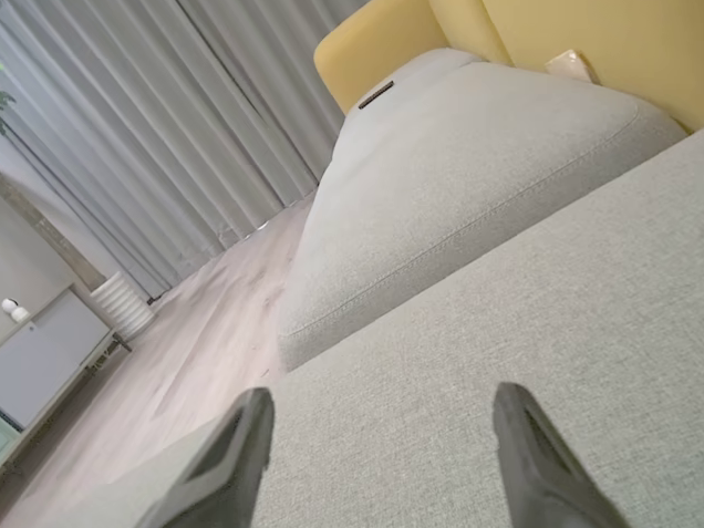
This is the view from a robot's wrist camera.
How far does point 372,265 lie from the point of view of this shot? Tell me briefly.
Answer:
Looks like 2.3 ft.
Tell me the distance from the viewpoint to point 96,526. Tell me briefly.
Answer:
About 1.5 ft from the camera.
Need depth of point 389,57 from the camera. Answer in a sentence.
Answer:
It's 9.4 ft away.
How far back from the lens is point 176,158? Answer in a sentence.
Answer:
It's roughly 13.0 ft from the lens.
